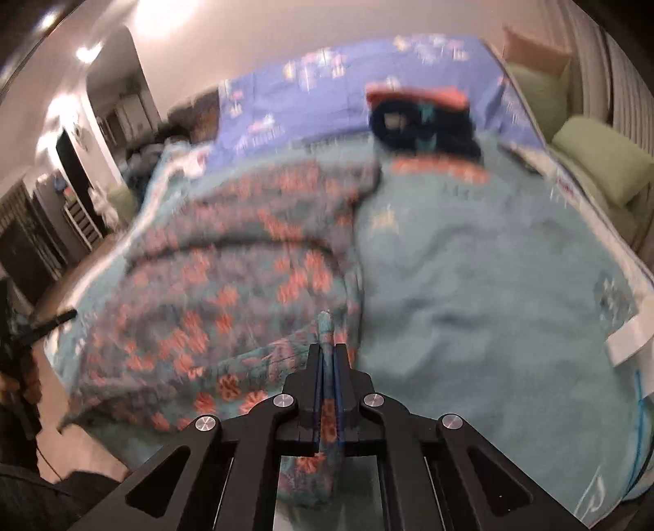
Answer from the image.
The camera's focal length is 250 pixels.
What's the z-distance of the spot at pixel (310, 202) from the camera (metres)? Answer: Its depth is about 0.30 m.
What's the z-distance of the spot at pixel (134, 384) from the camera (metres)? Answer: Its depth is about 0.16 m.
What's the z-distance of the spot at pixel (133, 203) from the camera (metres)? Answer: Its depth is about 1.02 m.
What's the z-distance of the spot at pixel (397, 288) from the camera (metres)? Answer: Its depth is about 0.18 m.
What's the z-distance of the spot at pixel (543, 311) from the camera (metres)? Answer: Its depth is about 0.14 m.
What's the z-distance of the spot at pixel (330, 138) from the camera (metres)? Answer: Its depth is about 0.73 m.
